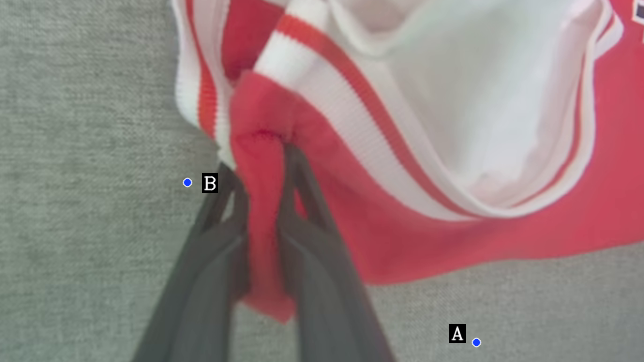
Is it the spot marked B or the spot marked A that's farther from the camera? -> The spot marked A, by depth.
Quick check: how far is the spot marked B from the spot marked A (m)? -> Approximately 0.119 meters.
